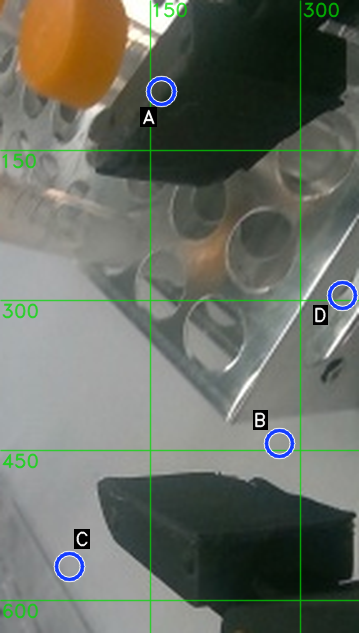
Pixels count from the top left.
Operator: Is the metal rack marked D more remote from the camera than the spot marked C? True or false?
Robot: false
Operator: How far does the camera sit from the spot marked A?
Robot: 8 centimeters
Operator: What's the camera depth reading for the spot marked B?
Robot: 21 centimeters
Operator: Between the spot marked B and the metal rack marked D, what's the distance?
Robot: 9 centimeters
